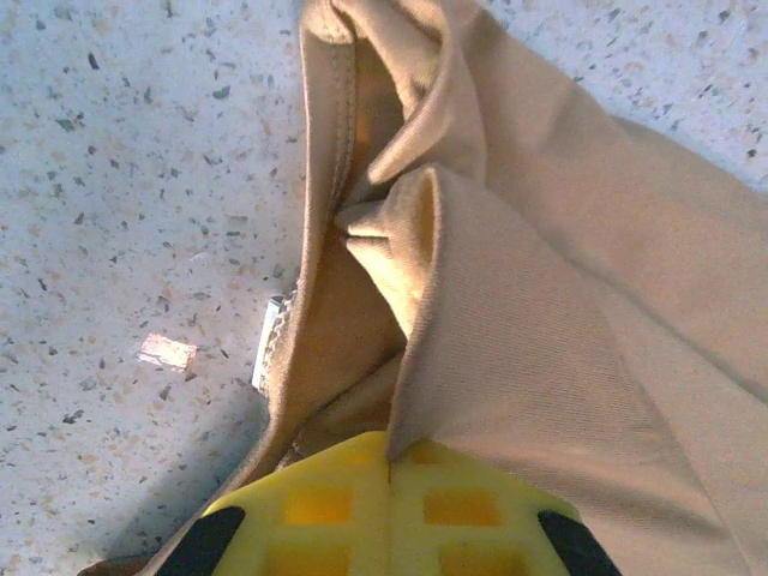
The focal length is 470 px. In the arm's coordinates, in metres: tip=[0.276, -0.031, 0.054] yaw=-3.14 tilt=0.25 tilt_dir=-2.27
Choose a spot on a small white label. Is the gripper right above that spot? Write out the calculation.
Small white label: at (264, 345)
Where the gripper would land: (367, 370)
Gap right in the picture ≈ -0.027 m
Gap up in the picture ≈ 0.009 m
Picture right, in the arm's axes = (cos(yaw), sin(yaw)) = (cos(-3.14), sin(-3.14)) = (-1.000, -0.002)
Picture up, in the arm's axes = (-sin(yaw), cos(yaw)) = (0.002, -1.000)
Move = gap right · picture right + gap up · picture up = -0.027 · (-1.000, -0.002) + 0.009 · (0.002, -1.000) = (0.027, -0.009) m
Goal = tip + move = (0.276, -0.031) + (0.027, -0.009) = (0.303, -0.040) m
Distance to move = √(0.027² + (-0.009)²) = 0.028 m
Lined up (within 0.02 m)? 0.028 ≥ 0.02, so no
